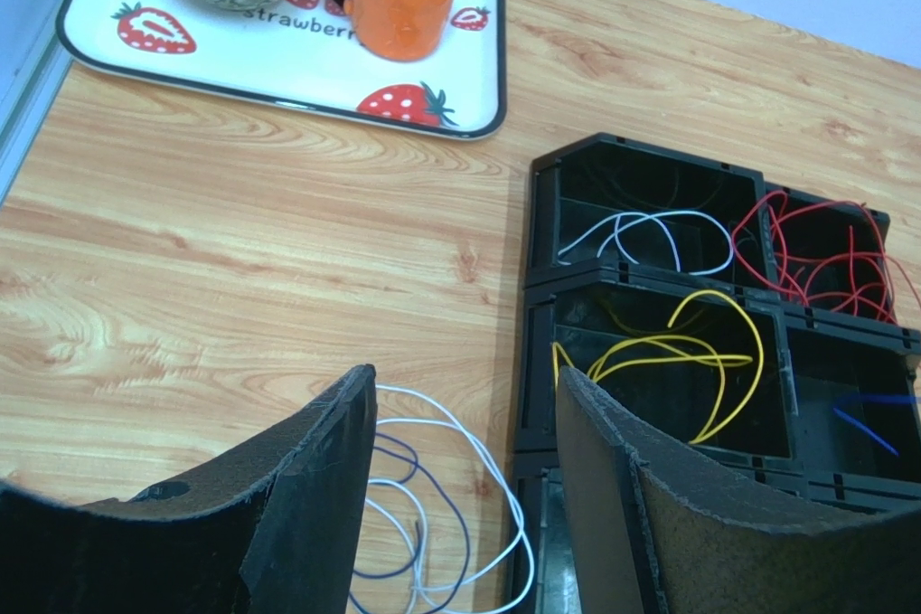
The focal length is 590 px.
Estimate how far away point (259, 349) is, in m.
0.396
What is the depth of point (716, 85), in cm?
63.2
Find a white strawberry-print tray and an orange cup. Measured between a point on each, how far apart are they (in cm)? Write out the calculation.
White strawberry-print tray: pixel (277, 55), depth ≈ 49.2 cm
Orange cup: pixel (399, 7), depth ≈ 46.7 cm
Offset in the image plane ≈ 10.9 cm
Depth offset = 49.2 − 46.7 = 2.5 cm
Total distance = √(offset in the image plane² + depth offset²) = √(10.9² + 2.5²) = 11.2 cm
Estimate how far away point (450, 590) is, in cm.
36.8
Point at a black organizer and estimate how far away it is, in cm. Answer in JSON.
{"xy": [603, 299], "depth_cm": 41.6}
